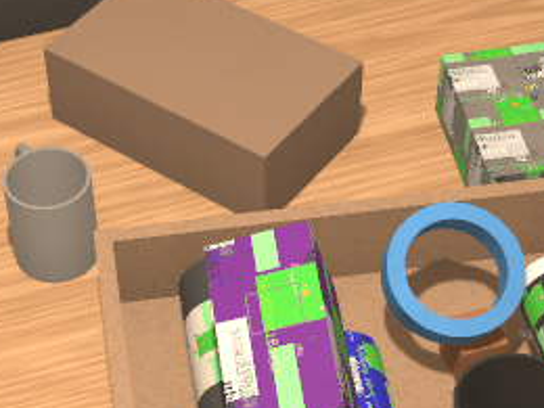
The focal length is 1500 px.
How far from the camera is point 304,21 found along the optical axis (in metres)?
1.43

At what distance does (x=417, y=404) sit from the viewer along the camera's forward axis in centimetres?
111.4

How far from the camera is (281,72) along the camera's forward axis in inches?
49.32

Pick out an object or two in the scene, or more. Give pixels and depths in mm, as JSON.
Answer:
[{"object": "box", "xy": [206, 93], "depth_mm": 1234}, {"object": "mug", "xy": [55, 229], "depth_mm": 1154}]

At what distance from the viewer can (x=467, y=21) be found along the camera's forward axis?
1.43 m

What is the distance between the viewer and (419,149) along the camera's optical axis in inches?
51.48

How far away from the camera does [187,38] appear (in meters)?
1.28

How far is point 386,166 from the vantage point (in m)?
1.29

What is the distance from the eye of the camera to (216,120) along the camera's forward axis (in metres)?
1.21

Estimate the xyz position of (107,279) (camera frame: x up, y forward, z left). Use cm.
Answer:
(-5.5, 110.2, 12.1)
